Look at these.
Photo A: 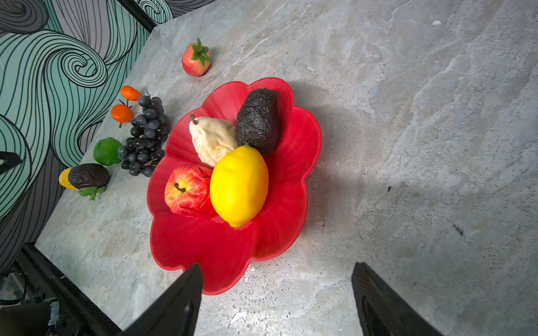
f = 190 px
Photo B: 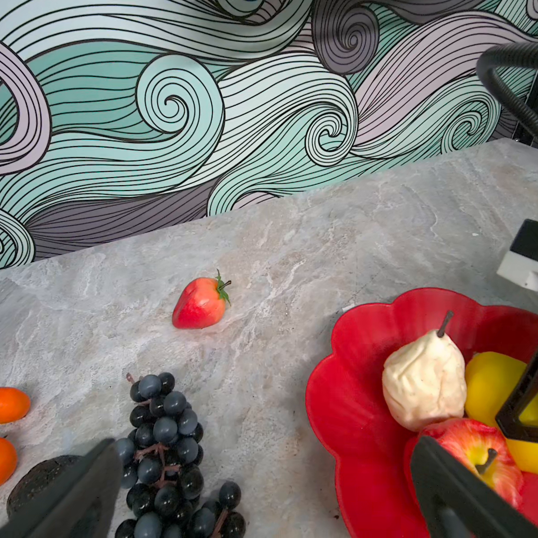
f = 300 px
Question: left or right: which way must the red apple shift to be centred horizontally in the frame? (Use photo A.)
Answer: right

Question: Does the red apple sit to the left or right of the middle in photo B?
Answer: right

